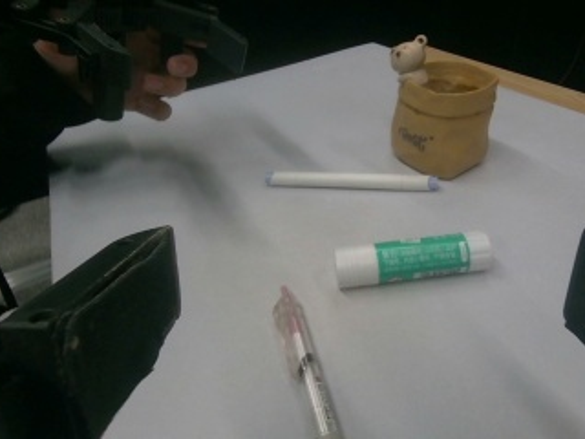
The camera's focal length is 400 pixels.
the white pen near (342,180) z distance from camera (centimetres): 33.5
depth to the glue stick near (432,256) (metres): 0.240
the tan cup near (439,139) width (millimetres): 76
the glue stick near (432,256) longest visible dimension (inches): 3.7
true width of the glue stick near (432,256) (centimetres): 2.3
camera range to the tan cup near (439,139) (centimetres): 31.6
